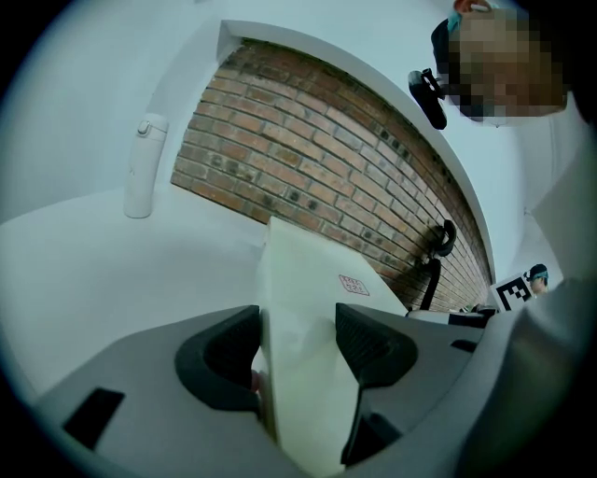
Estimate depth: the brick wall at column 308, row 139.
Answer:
About 18.5 in.
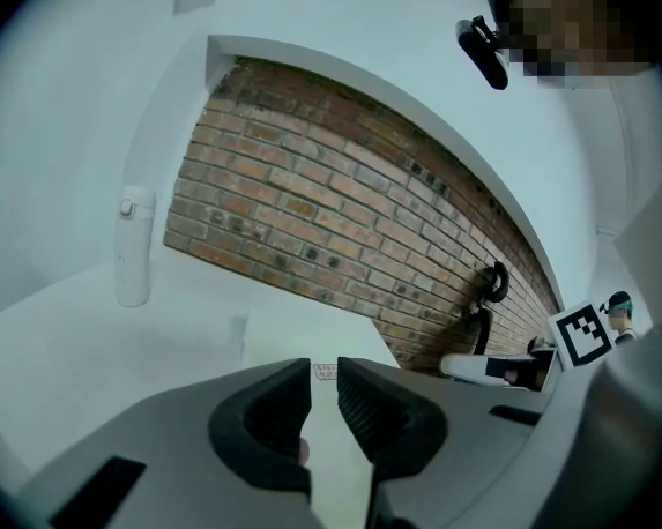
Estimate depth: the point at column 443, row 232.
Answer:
About 25.3 in.
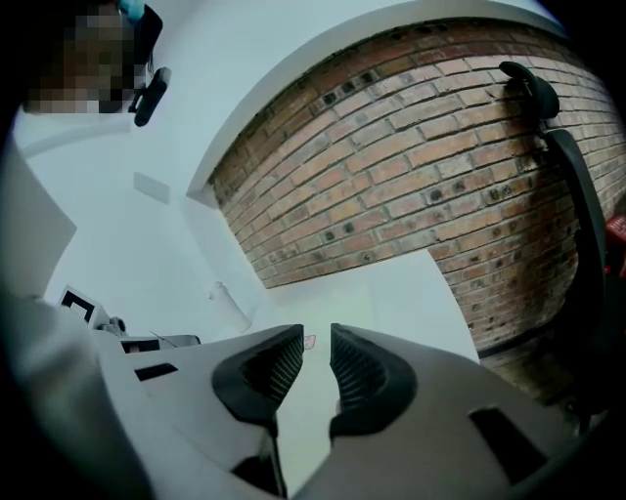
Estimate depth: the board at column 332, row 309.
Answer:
About 16.3 in.
